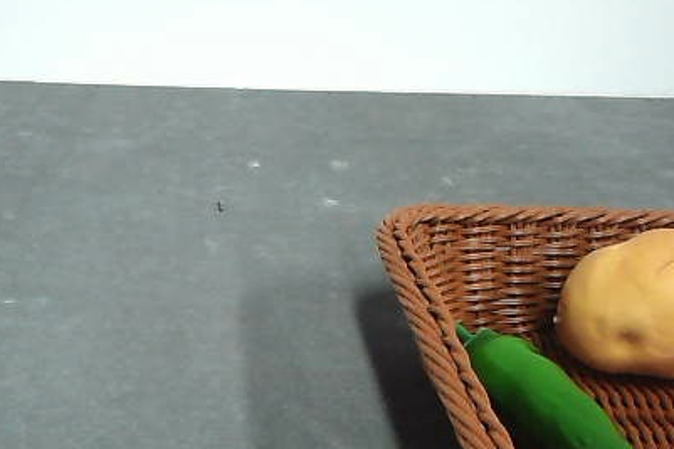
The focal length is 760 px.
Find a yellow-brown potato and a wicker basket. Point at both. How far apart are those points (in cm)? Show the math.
Yellow-brown potato: at (659, 303), depth ~ 30.9 cm
Wicker basket: at (476, 264), depth ~ 37.3 cm
Gap in the image plane ~ 5.7 cm
Depth gap = 37.3 - 30.9 = 6.4 cm
Straight-line distance = sqrt(gap in the image plane**2 + depth gap**2) = sqrt(5.7**2 + 6.4**2) = 8.6 cm
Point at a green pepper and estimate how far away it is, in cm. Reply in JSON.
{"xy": [558, 424], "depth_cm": 27.4}
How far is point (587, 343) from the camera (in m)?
0.327
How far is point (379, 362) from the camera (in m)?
0.368
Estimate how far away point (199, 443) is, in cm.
31.5
